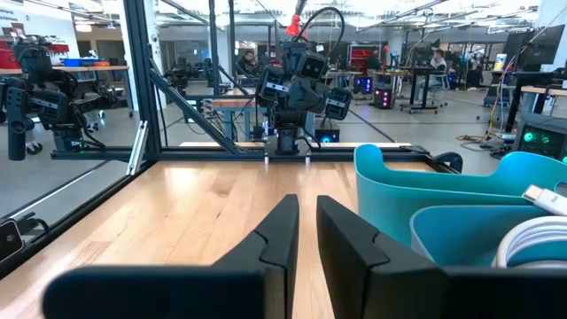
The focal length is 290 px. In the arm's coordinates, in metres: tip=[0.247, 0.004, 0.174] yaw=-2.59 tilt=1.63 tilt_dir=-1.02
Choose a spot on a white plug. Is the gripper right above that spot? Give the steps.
White plug: pixel (540, 197)
Spot straight below the gripper: below the picture
Offset right in the picture ≈ 0.228 m
Offset up in the picture ≈ 0.142 m
Picture right, in the arm's axes = (cos(yaw), sin(yaw)) = (cos(-2.59), sin(-2.59)) = (-0.852, -0.524)
Picture up, in the arm's axes = (-sin(yaw), cos(yaw)) = (0.524, -0.852)
Move = offset right × picture right + offset up × picture up = 0.228 × (-0.852, -0.524) + 0.142 × (0.524, -0.852) = (-0.120, -0.240) m
Target = tip + move = (0.247, 0.004) + (-0.120, -0.240) = (0.127, -0.236) m
Length of the move = √((-0.120)² + (-0.240)²) = 0.268 m
Lined up (within 0.02 m)? 0.268 ≥ 0.02, so no
